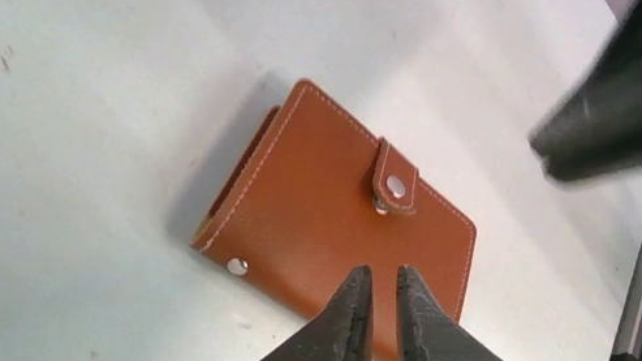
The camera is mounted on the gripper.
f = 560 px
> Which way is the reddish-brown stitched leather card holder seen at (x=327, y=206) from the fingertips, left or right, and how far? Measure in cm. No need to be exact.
Left by 2 centimeters
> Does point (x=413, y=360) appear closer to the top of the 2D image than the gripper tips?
No
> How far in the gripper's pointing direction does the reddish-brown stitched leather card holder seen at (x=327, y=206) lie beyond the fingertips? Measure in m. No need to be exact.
Approximately 0.05 meters
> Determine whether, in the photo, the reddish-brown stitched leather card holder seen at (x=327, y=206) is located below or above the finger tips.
Above
